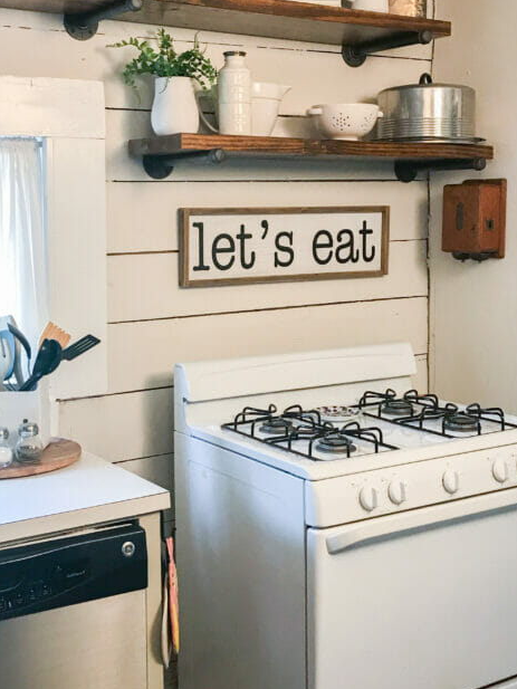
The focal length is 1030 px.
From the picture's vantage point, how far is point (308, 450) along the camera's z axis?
225 centimetres

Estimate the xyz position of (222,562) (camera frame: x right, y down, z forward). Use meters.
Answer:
(-0.09, 0.52, 2.47)

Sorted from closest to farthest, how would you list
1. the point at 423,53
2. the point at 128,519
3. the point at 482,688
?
the point at 128,519
the point at 482,688
the point at 423,53

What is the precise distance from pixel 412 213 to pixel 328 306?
0.42 metres

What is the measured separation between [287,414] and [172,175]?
680 millimetres

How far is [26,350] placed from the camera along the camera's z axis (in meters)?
2.33

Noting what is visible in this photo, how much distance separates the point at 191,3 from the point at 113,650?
1.42 metres

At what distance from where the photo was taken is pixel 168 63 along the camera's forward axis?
2.44m

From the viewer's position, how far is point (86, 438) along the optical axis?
2584mm

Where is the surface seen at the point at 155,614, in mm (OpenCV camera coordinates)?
(-208, 547, 2094)

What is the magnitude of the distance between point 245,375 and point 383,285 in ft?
2.13

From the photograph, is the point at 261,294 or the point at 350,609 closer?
the point at 350,609

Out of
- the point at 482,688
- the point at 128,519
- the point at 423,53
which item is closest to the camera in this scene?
the point at 128,519

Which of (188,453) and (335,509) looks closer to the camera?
(335,509)

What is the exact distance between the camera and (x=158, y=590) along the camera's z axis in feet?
6.88

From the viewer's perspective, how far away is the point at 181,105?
2.43 meters

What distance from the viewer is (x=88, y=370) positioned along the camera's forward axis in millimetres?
2548

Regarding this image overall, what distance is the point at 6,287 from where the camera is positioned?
2.49 metres

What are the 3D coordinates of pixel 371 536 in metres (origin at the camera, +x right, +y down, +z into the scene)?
(0.24, 0.41, 2.17)

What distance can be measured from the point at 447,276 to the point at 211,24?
1.06m

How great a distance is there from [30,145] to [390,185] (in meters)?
1.11

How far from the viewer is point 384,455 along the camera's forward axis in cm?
224
